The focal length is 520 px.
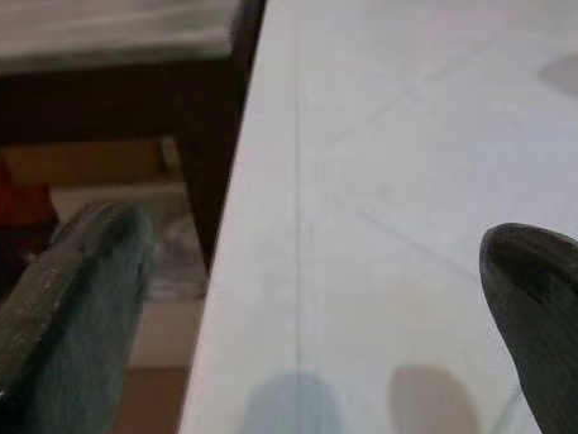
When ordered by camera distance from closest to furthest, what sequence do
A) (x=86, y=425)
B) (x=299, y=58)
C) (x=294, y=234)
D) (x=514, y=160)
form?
(x=86, y=425), (x=294, y=234), (x=514, y=160), (x=299, y=58)

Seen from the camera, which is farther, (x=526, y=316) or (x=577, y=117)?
(x=577, y=117)

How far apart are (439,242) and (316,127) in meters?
0.096

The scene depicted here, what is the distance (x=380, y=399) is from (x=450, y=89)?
0.623 ft

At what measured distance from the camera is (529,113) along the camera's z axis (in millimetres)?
235

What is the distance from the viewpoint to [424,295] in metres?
0.149

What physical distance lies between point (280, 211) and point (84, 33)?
300mm

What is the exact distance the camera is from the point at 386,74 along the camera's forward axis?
0.945 feet

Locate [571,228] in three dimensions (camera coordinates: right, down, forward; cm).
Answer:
(9.2, 0.4, 16.7)

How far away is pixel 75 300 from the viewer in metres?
0.067

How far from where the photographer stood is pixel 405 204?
0.609 ft

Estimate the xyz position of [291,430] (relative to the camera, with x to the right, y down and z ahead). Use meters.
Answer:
(0.001, 0.049, 0.118)

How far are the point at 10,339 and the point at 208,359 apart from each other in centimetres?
8.1

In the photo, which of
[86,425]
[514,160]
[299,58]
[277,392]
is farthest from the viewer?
[299,58]

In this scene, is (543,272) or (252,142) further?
(252,142)

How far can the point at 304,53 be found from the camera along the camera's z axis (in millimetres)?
329

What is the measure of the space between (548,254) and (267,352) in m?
0.078

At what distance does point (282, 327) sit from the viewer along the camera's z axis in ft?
0.470

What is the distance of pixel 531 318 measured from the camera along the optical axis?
84 millimetres

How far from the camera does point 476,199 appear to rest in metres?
0.184

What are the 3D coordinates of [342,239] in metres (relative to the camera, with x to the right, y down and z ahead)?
(0.018, 0.007, 0.172)

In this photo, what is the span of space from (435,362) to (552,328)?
0.055m

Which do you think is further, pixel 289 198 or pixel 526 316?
pixel 289 198
